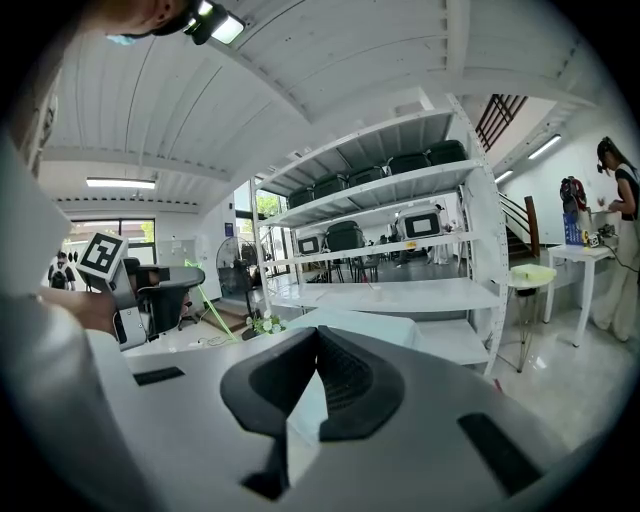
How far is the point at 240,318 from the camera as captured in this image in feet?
7.773

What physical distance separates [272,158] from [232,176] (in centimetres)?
118.2

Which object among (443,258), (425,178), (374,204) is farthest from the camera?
(443,258)

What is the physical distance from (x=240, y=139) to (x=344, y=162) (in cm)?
182.6

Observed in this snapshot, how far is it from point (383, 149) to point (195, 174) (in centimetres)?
310.0

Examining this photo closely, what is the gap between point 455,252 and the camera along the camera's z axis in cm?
353.7

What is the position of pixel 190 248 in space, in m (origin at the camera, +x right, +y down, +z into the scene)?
(-3.393, -0.117, 3.253)

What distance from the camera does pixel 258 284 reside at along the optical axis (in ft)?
15.454

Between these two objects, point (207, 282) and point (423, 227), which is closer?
point (423, 227)

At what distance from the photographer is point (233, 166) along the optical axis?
2524mm

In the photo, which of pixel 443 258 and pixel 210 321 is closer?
pixel 210 321

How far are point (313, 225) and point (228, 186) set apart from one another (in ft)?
8.083

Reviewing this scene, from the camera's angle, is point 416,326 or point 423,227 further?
point 423,227

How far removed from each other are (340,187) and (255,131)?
1837mm

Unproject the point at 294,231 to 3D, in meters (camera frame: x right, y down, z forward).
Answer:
(-0.347, -0.299, 2.061)

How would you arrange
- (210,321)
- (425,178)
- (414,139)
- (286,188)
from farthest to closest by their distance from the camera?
1. (210,321)
2. (286,188)
3. (414,139)
4. (425,178)

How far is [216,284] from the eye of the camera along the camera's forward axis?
11.996 feet

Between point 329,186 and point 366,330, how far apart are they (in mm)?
1079

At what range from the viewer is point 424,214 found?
0.927 m

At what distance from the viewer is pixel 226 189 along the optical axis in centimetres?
297.2

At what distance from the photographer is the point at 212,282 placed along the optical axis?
3.568m

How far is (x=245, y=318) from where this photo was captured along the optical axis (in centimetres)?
233.8

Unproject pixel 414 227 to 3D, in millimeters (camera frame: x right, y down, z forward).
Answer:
(681, -183, 968)
